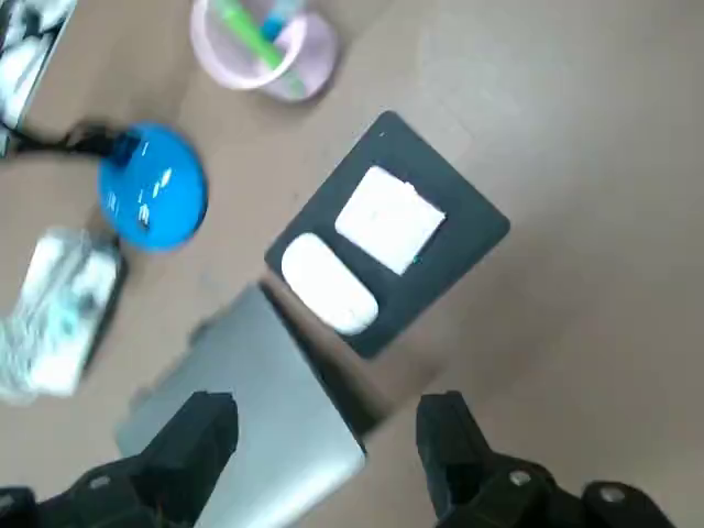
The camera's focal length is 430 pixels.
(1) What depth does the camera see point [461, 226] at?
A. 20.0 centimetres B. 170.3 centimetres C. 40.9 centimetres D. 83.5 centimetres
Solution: C
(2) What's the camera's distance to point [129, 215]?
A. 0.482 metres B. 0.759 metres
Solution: A
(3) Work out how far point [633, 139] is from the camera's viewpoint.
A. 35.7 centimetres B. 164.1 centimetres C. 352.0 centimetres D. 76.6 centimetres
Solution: A
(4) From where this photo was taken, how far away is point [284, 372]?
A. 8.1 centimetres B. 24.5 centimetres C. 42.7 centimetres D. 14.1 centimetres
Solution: C
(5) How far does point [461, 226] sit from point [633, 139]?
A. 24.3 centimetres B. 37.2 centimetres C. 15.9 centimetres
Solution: C
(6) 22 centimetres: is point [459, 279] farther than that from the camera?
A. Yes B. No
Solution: A
